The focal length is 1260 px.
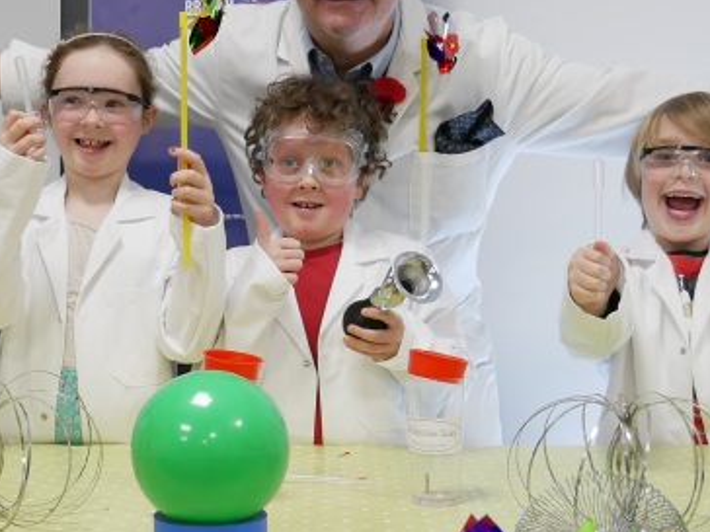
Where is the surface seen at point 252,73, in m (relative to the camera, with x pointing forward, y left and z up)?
(2.71, 0.22, 0.41)

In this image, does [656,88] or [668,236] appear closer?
[668,236]

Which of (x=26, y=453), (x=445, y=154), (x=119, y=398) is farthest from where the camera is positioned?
(x=445, y=154)

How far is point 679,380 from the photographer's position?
216 centimetres

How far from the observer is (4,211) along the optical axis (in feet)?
6.75

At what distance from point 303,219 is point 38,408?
57 centimetres

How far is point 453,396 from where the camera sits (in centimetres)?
177

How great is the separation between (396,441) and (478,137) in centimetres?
87

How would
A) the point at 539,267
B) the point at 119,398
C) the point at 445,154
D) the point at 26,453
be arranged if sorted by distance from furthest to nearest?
1. the point at 539,267
2. the point at 445,154
3. the point at 119,398
4. the point at 26,453

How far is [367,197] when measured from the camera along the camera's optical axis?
8.98 ft

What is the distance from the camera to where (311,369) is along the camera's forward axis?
85.2 inches

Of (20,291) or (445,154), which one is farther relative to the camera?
(445,154)

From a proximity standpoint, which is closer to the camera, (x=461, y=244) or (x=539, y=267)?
(x=461, y=244)

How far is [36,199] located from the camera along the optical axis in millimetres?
2070

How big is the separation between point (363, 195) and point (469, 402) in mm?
471

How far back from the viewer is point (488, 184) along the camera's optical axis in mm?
2884

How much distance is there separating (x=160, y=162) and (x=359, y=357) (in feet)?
3.83

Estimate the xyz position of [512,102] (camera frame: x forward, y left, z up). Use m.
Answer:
(2.76, -0.33, 0.35)

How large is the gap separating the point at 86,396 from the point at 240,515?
1.01m

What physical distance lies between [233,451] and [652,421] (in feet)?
3.58

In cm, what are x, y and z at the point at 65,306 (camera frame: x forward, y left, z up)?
(227, 53, -7)

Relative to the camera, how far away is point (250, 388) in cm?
125

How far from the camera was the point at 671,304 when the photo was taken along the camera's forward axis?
85.6 inches
